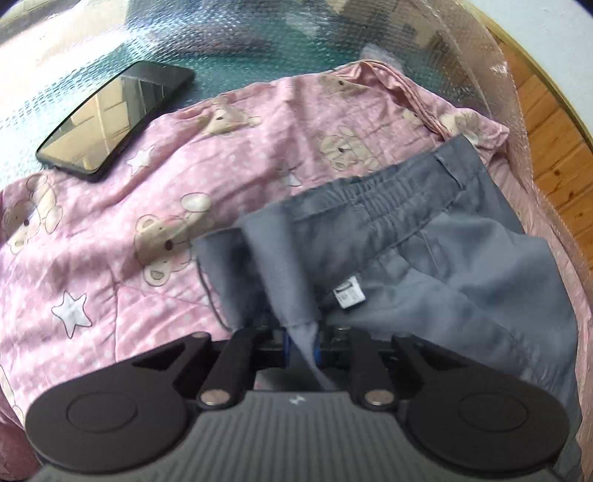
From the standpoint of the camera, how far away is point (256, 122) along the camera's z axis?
0.746 feet

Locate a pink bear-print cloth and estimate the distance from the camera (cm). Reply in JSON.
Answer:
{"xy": [122, 230], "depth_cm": 14.9}

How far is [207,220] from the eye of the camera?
0.561 feet

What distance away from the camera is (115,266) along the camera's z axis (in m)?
0.142

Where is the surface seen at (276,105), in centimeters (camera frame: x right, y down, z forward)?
(-2.1, -13.8, 24.2)

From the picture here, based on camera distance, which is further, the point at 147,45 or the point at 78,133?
the point at 147,45

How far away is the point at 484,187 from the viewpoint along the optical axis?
0.259 meters

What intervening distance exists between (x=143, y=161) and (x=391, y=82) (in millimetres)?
351

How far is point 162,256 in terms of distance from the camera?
0.159 meters

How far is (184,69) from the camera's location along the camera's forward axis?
0.241m

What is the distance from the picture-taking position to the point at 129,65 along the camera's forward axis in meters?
0.233

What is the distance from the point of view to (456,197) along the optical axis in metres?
0.241

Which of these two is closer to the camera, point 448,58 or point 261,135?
point 261,135

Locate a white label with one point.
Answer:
(349, 293)

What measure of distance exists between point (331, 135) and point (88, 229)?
9.21 inches

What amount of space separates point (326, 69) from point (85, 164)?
1.087ft

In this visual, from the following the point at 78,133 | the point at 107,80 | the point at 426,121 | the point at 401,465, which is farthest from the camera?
the point at 426,121

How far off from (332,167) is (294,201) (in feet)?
0.223

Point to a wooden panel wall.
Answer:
(556, 141)

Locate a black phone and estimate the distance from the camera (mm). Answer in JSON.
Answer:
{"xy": [114, 118], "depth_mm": 187}

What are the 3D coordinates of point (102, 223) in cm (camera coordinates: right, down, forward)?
(-13.3, -1.7, 15.3)
